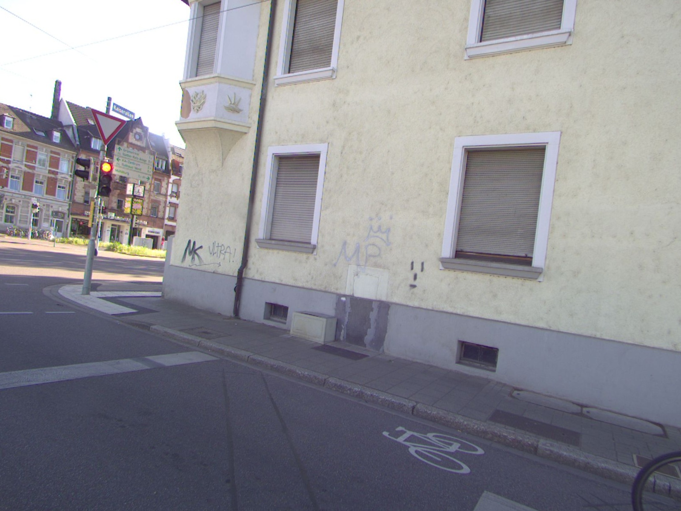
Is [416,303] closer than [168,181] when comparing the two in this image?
Yes

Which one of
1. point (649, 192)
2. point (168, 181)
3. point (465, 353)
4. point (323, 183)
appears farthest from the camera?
point (168, 181)

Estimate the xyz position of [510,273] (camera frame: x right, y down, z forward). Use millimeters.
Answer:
(2510, 256, 6210)

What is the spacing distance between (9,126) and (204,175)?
179ft

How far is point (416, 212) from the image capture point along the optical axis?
7.12 meters

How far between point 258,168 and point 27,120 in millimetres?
59305

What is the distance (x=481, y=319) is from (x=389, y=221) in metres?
2.22

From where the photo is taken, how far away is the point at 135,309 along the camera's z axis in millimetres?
8925

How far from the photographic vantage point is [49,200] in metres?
52.5

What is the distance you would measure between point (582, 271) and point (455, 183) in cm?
225

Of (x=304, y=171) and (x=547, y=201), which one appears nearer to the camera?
(x=547, y=201)

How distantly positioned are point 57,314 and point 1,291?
9.16 ft

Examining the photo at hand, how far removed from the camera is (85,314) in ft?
26.5

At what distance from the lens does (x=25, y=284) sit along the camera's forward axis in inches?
426

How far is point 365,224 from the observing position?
7.63m

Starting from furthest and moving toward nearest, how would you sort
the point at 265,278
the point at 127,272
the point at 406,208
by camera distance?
the point at 127,272 > the point at 265,278 > the point at 406,208

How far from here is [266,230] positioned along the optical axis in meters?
8.91

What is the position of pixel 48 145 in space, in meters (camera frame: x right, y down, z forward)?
(-35.57, -12.86, 51.56)

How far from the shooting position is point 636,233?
18.2 feet

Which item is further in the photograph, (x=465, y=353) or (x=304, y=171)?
(x=304, y=171)

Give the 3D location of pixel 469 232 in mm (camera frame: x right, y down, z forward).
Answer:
(2091, -356, 6818)

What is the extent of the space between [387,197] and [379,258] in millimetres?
1045

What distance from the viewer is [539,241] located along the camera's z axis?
6116 mm
